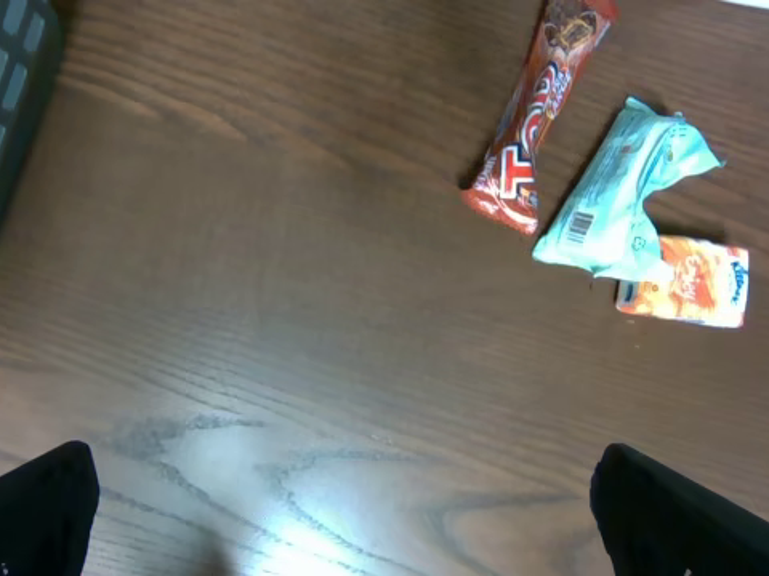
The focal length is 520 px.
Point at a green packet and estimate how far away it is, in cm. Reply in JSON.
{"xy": [601, 239], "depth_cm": 33.2}
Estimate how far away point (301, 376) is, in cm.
35.9
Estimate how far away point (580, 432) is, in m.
0.364
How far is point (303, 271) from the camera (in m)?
0.358
